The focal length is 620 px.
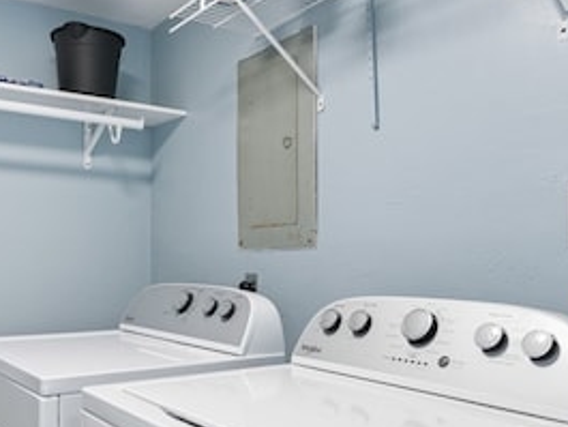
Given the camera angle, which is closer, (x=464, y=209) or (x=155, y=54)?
(x=464, y=209)

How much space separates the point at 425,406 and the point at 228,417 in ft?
1.16

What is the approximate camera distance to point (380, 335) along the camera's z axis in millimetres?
1277

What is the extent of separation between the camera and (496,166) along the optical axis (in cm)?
137

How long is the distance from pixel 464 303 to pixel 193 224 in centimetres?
131

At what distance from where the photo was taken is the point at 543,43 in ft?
4.30

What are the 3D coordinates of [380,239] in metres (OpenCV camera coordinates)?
(0.24, 0.07, 1.61)

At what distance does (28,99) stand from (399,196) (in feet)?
4.41

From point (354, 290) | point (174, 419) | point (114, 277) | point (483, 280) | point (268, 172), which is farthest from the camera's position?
point (114, 277)

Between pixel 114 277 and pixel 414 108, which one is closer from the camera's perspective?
pixel 414 108

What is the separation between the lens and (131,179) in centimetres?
253

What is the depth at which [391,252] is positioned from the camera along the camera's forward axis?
1.57 metres

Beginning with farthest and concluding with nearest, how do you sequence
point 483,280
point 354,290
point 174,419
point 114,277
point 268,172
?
point 114,277
point 268,172
point 354,290
point 483,280
point 174,419

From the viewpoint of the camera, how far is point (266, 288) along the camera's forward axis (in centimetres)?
195

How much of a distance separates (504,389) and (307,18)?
121 cm

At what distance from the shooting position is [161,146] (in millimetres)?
2520

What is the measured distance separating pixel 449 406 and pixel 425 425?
146mm

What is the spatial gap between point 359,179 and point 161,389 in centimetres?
81

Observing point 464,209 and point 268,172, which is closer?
point 464,209

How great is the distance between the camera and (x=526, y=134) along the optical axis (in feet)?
4.34

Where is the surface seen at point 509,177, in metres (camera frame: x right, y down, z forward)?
(0.46, -0.07, 1.35)

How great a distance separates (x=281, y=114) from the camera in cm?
192

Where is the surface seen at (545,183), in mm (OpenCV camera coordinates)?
(503, -53, 1283)
